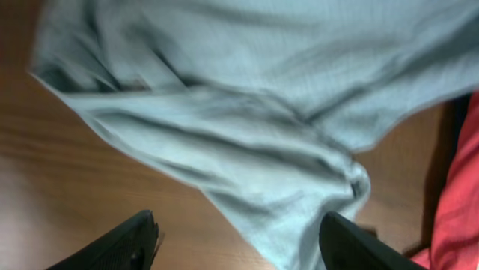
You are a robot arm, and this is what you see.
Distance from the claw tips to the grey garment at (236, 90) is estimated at 15.3 centimeters.
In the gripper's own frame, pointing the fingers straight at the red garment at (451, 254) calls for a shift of 20.2 centimeters to the right and 12.7 centimeters down.
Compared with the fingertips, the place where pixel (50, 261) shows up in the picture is lower.
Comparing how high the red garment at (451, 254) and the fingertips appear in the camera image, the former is lower.
